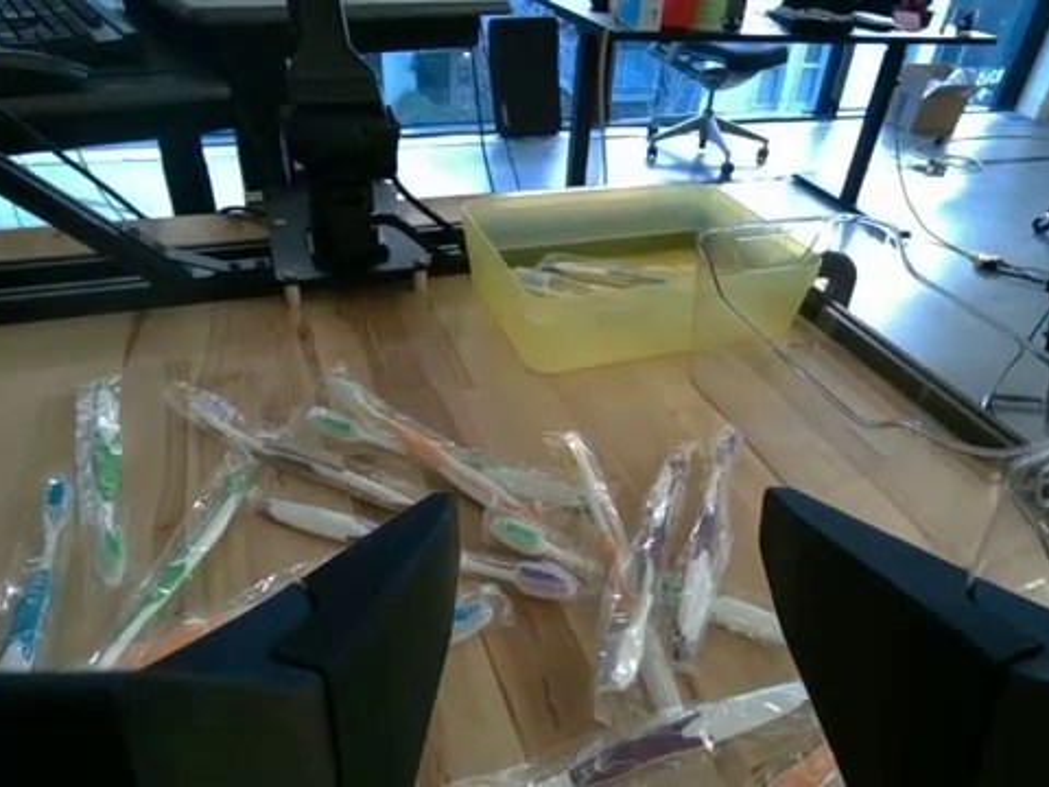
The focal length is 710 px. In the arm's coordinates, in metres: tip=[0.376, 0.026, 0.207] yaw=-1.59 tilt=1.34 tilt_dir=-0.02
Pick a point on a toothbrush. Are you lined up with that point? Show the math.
Toothbrush: at (29, 615)
Spot straight below the gripper: below the image
Error right in the image ≈ -0.248 m
Error up in the image ≈ 0.124 m
Image right, in the arm's axes = (cos(yaw), sin(yaw)) = (cos(-1.59), sin(-1.59)) = (-0.019, -1.000)
Image up, in the arm's axes = (-sin(yaw), cos(yaw)) = (1.000, -0.019)
Move = error right · image right + error up · image up = -0.248 · (-0.019, -1.000) + 0.124 · (1.000, -0.019) = (0.129, 0.246) m
Target = tip + move = (0.376, 0.026) + (0.129, 0.246) = (0.505, 0.272) m
Length of the move = √(0.129² + 0.246²) = 0.278 m
Lined up (within 0.02 m)? 0.278 ≥ 0.02, so no
